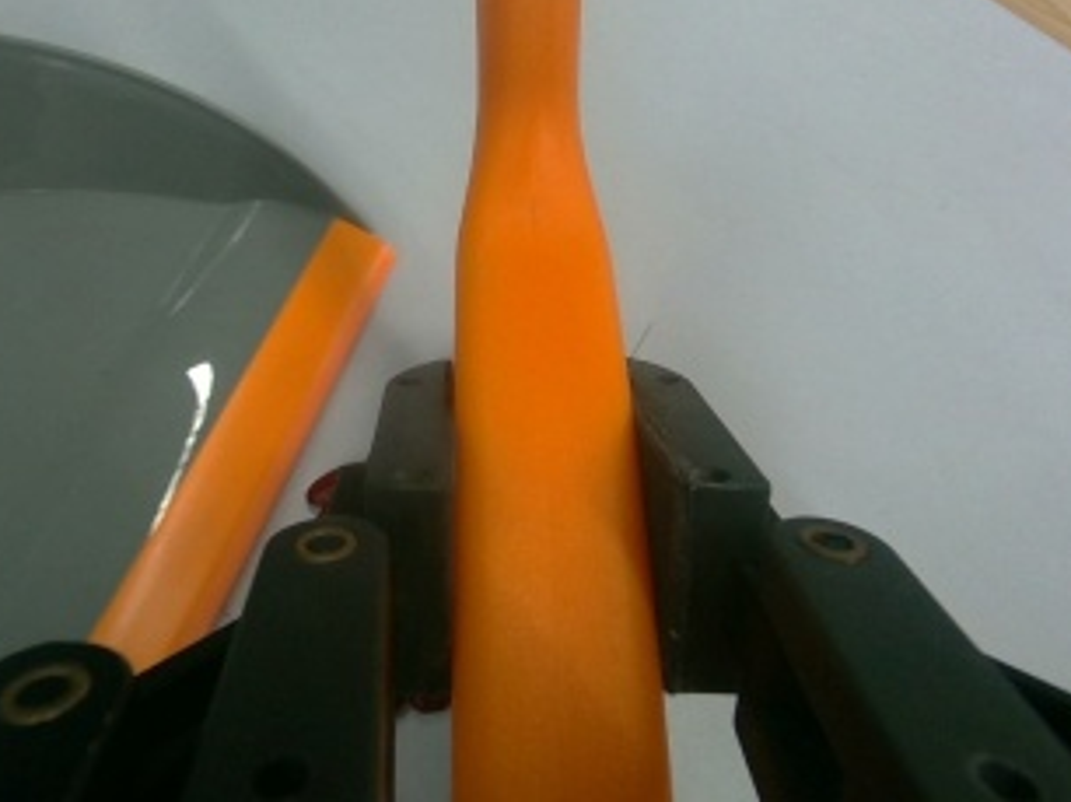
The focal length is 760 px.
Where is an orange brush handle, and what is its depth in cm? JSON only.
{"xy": [561, 726], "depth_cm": 7.4}
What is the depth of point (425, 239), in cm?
18.8
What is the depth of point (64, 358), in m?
0.166
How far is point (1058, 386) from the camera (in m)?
0.181
